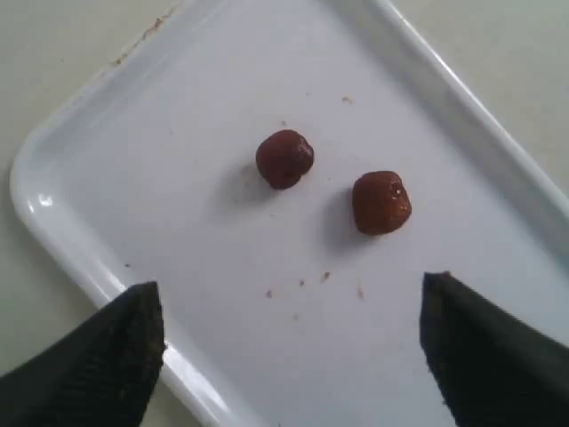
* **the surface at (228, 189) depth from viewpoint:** 215 mm.
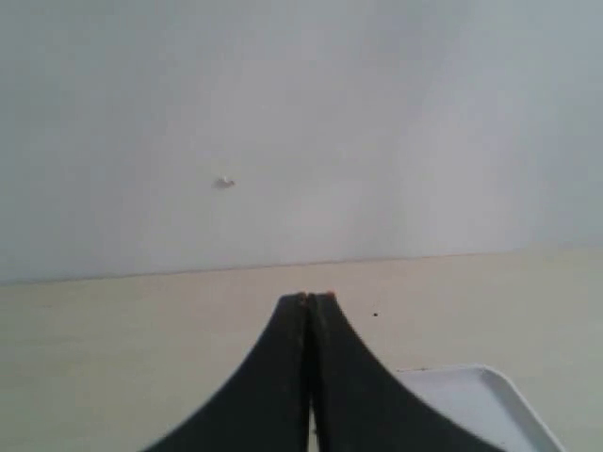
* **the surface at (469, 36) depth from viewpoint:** 539 mm.
